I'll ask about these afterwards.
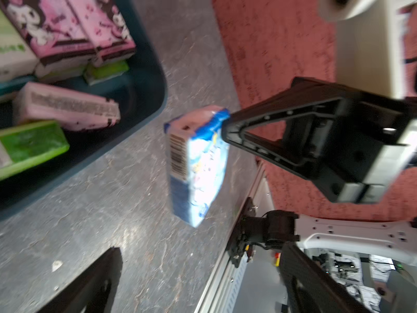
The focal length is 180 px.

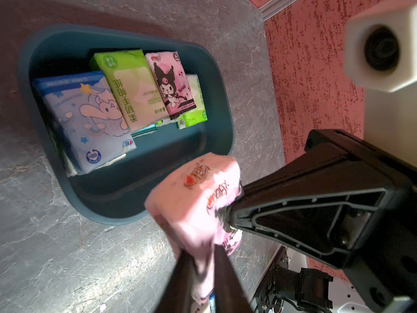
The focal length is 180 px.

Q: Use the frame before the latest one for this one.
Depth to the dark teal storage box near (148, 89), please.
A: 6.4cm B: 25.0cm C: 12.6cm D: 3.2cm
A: B
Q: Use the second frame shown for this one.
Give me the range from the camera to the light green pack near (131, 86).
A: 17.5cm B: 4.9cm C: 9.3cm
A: A
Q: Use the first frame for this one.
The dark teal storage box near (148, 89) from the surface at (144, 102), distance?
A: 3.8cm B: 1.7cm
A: B
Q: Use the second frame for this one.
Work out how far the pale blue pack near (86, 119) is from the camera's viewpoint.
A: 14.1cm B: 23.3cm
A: A
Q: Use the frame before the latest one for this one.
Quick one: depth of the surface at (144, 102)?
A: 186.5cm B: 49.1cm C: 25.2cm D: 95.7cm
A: C
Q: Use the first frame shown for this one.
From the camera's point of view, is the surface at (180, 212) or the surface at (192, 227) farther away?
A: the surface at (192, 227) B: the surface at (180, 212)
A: A
